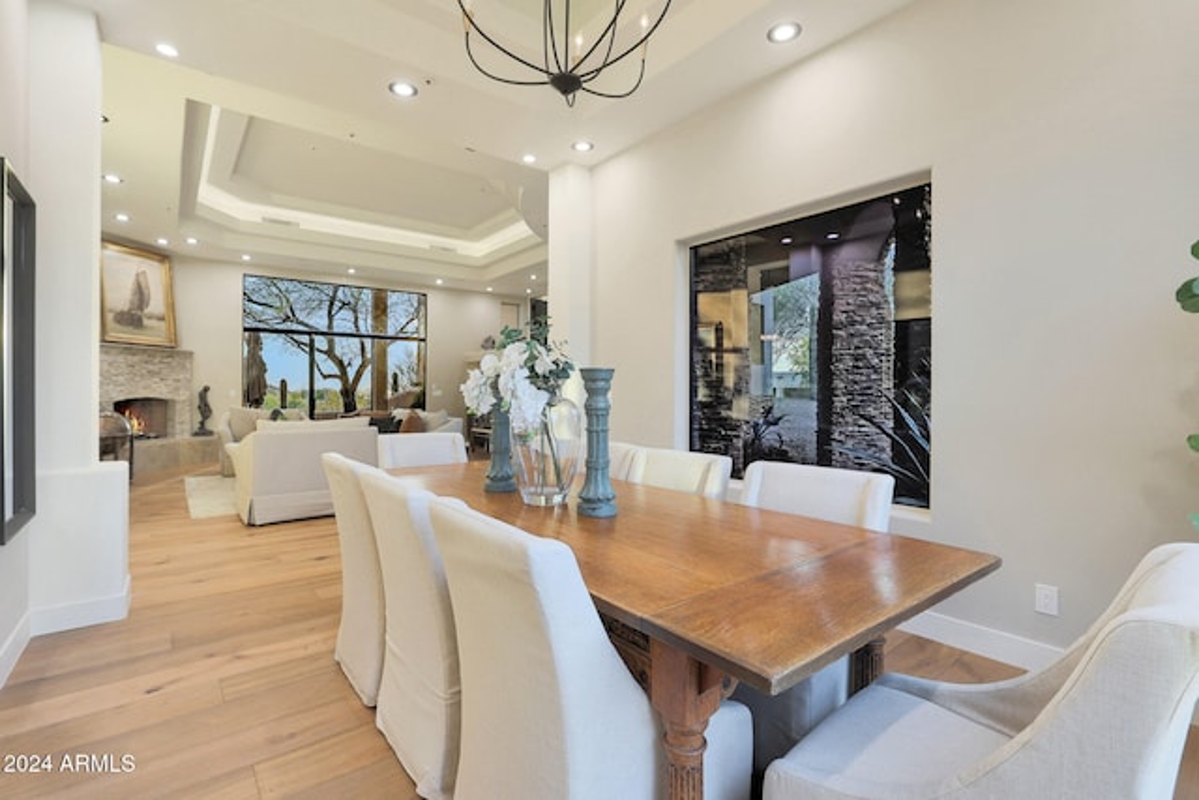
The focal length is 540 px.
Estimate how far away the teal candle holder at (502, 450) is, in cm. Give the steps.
Endpoints: (494, 407), (503, 493)
Physical size ≈ 34.9 cm
Size in the image = √((503 − 494)² + (493 − 407)²) = 86 px
Distance from the camera = focal length × physical size / size in the image = 540 × 34.9 / 86 = 219.1 cm
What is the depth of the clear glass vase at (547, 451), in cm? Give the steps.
Endpoints: (553, 399), (557, 506)
Physical size ≈ 37.6 cm
Size in the image = √((557 − 553)² + (506 − 399)²) = 107 px
Distance from the camera = focal length × physical size / size in the image = 540 × 37.6 / 107 = 189.8 cm
